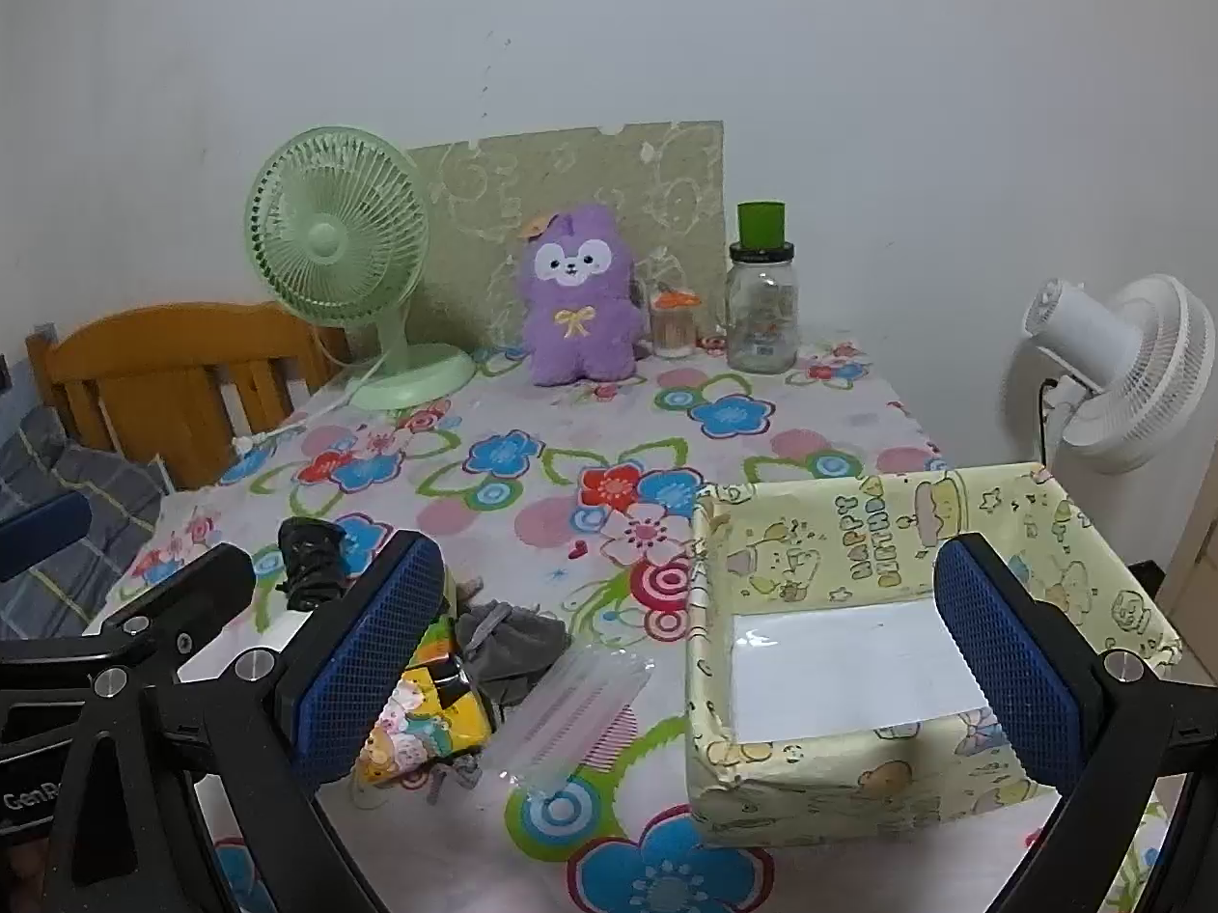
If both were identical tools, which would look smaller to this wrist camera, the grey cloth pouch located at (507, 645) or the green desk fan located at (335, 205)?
The green desk fan
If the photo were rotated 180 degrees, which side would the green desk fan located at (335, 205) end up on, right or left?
Right
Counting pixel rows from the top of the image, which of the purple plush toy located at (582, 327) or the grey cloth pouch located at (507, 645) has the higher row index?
The grey cloth pouch
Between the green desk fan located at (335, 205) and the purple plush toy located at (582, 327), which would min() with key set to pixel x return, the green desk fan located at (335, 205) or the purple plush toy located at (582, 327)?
The green desk fan
